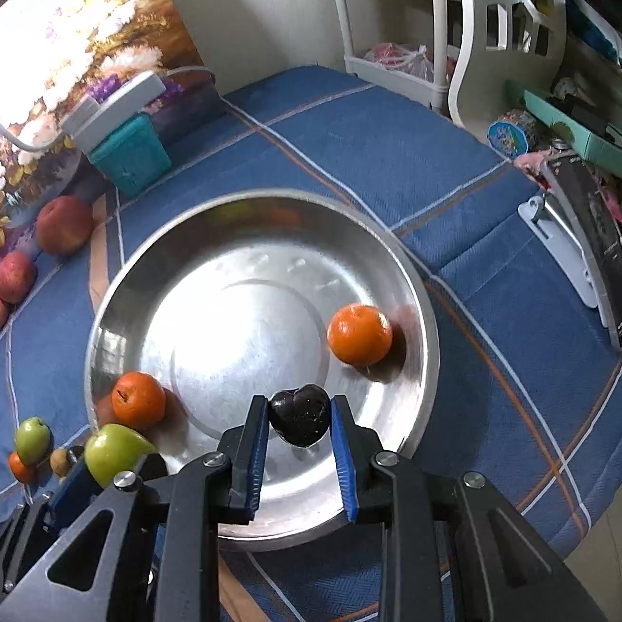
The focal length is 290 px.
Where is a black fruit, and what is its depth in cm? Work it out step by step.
Pixel: (298, 413)
Edge pixels: (299, 388), (299, 446)
Apparent size = 446 − 388 = 58 px
Actual size ≈ 2.5 cm
Distance = focal length × actual size ÷ apparent size = 290 × 2.5 ÷ 58 = 12.5 cm
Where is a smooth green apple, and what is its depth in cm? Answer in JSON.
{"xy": [115, 450], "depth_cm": 12.0}
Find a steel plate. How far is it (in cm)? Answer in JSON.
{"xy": [224, 305], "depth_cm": 20.9}
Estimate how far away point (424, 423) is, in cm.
12.5
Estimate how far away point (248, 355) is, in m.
0.192
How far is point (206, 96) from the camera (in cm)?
29.4
